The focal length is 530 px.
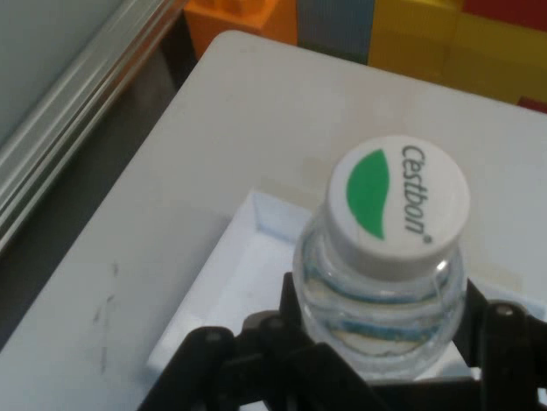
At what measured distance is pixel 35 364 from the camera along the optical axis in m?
0.548

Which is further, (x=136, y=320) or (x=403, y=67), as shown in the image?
(x=403, y=67)

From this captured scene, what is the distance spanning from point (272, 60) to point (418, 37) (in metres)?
0.347

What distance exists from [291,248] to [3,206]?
1.115 feet

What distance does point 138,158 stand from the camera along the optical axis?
26.44 inches

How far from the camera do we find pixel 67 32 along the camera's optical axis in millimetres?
724

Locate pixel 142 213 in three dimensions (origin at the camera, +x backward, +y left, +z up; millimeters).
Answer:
(-631, 156, -9)

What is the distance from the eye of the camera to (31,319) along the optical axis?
1.877 ft

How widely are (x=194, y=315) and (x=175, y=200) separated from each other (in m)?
0.170

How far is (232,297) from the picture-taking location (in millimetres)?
571

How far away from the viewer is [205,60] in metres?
0.755

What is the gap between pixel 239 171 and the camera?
2.146 feet

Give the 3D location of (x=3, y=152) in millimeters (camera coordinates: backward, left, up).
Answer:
(-656, 331, 64)

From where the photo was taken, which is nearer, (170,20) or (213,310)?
(213,310)

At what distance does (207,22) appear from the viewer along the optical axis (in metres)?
0.957

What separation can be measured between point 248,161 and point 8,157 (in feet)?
0.960

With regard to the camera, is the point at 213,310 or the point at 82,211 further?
the point at 82,211

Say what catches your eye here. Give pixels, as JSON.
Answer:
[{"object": "bottle", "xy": [384, 276]}, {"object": "green leaf", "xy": [369, 194]}]
